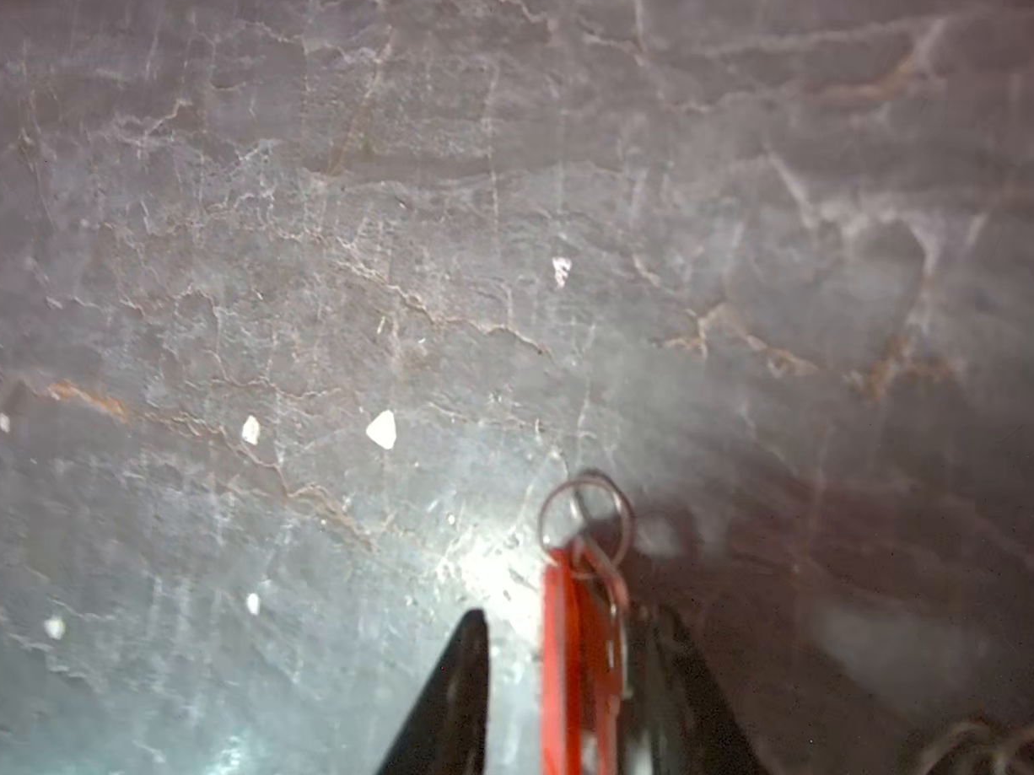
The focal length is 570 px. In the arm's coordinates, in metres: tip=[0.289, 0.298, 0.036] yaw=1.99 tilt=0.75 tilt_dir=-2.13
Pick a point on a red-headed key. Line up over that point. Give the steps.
Red-headed key: at (571, 689)
Where the gripper would land: (585, 621)
Offset right in the picture ≈ -0.001 m
Offset up in the picture ≈ -0.009 m
Picture right, in the arm's axes = (cos(yaw), sin(yaw)) = (cos(1.99), sin(1.99)) = (-0.407, 0.913)
Picture up, in the arm's axes = (-sin(yaw), cos(yaw)) = (-0.913, -0.407)
Move = offset right · picture right + offset up · picture up = -0.001 · (-0.407, 0.913) + (-0.009) · (-0.913, -0.407) = (0.009, 0.003) m
Target = tip + move = (0.289, 0.298) + (0.009, 0.003) = (0.298, 0.301) m
Distance to move = √(0.009² + 0.003²) = 0.009 m
Lined up already (within 0.02 m)? 0.009 < 0.02, so yes
